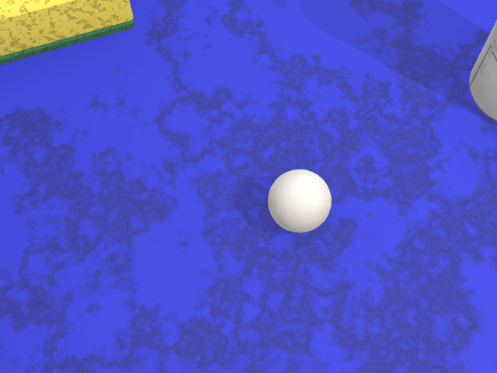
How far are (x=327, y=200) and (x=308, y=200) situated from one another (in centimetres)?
1.1

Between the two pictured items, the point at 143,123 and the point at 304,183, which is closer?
the point at 304,183

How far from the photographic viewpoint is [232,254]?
1.075 feet

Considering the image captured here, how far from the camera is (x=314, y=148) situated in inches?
13.97

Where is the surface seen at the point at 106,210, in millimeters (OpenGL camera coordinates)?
(-75, -12, -339)

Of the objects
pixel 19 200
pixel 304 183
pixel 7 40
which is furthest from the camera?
pixel 7 40

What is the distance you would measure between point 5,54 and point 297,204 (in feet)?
0.648

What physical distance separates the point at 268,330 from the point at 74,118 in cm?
16.2

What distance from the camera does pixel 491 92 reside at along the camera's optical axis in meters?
0.345

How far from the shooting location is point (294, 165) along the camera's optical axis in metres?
0.350

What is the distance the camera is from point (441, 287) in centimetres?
31.9

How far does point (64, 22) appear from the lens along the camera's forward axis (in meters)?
0.369

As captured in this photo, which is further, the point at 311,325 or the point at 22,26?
the point at 22,26

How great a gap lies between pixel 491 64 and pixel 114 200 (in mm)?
210

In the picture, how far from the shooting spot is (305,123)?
0.362m

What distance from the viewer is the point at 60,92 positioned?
0.372 m

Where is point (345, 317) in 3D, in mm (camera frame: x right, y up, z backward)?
(47, -64, -313)
